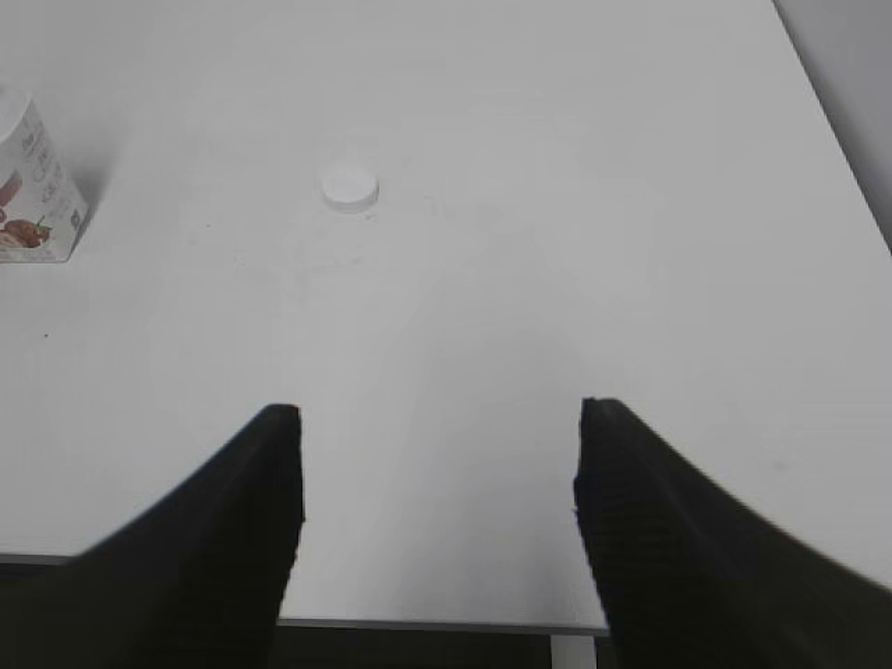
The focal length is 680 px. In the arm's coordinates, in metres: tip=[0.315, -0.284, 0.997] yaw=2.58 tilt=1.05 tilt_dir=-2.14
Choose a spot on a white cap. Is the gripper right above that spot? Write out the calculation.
White cap: pixel (349, 184)
Where the gripper would land: (423, 662)
Gap right in the picture ≈ -0.053 m
Gap up in the picture ≈ 0.294 m
Picture right, in the arm's axes = (cos(yaw), sin(yaw)) = (cos(2.58), sin(2.58)) = (-0.846, 0.533)
Picture up, in the arm's axes = (-sin(yaw), cos(yaw)) = (-0.533, -0.846)
Move = gap right * picture right + gap up * picture up = -0.053 * (-0.846, 0.533) + 0.294 * (-0.533, -0.846) = (-0.112, -0.277) m
New position = tip + move = (0.315, -0.284) + (-0.112, -0.277) = (0.203, -0.561) m
Distance to move = sqrt((-0.112)^2 + (-0.277)^2) = 0.299 m
Lined up (within 0.02 m)? 0.299 >= 0.02, so no
